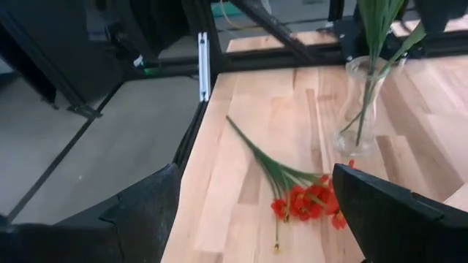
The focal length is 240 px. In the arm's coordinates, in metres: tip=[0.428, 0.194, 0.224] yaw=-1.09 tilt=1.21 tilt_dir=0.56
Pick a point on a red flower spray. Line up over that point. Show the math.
Red flower spray: pixel (292, 193)
Where the gripper would land: below the image
Gap right in the image ≈ 0.019 m
Gap up in the image ≈ 0.104 m
Image right, in the arm's axes = (cos(yaw), sin(yaw)) = (cos(-1.09), sin(-1.09)) = (0.462, -0.887)
Image up, in the arm's axes = (-sin(yaw), cos(yaw)) = (0.887, 0.462)
Move = gap right × image right + gap up × image up = 0.019 × (0.462, -0.887) + 0.104 × (0.887, 0.462) = (0.101, 0.031) m
New position = tip + move = (0.428, 0.194) + (0.101, 0.031) = (0.529, 0.225) m
Length of the move = √(0.101² + 0.031²) = 0.106 m
Lined up to begin with (within 0.02 m)? 0.106 ≥ 0.02, so no
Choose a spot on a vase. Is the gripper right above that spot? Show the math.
Vase: pixel (358, 109)
Where the gripper would land: below the image
Gap right in the image ≈ 0.129 m
Gap up in the image ≈ 0.195 m
Image right, in the arm's axes = (cos(yaw), sin(yaw)) = (cos(-1.09), sin(-1.09)) = (0.462, -0.887)
Image up, in the arm's axes = (-sin(yaw), cos(yaw)) = (0.887, 0.462)
Move = gap right × image right + gap up × image up = 0.129 × (0.462, -0.887) + 0.195 × (0.887, 0.462) = (0.233, -0.024) m
New position = tip + move = (0.428, 0.194) + (0.233, -0.024) = (0.661, 0.170) m
Length of the move = √(0.233² + (-0.024)²) = 0.234 m
Lined up (within 0.02 m)? 0.234 ≥ 0.02, so no
